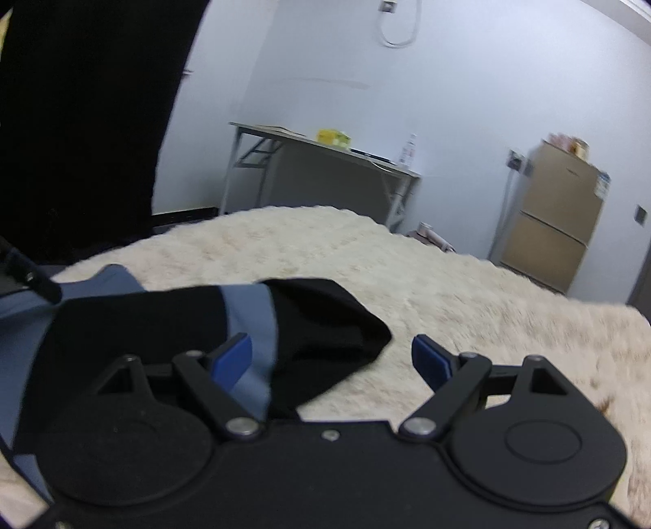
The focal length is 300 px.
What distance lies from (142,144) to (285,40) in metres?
1.258

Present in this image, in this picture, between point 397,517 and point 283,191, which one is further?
point 283,191

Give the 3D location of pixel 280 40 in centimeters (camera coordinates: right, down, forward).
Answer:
(-37.3, -161.2, 170.0)

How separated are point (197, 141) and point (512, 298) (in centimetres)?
196.9

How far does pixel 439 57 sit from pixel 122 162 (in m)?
1.832

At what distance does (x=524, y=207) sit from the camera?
1099 mm

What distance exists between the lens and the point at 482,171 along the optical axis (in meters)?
1.473

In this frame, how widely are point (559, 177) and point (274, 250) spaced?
1221 mm

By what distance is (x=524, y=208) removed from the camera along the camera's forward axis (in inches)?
43.30

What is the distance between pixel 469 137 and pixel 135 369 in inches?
69.90

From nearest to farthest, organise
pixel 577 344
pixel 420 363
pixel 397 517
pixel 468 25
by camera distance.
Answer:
pixel 397 517
pixel 420 363
pixel 577 344
pixel 468 25

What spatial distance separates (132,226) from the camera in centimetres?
139.6

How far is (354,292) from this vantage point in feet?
1.470

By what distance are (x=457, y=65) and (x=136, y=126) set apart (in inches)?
70.01

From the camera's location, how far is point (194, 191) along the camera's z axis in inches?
75.97

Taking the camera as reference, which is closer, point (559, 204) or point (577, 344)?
point (577, 344)

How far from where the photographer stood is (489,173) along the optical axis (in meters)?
1.462

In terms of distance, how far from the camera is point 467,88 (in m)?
1.389

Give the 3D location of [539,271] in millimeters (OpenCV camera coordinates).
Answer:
(920, 21, 1121)

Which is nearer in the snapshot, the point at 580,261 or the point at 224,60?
the point at 580,261

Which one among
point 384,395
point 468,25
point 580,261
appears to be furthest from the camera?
point 468,25

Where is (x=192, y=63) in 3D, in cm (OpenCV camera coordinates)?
(-85.1, -123.1, 138.1)

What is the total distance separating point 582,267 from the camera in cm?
133.6
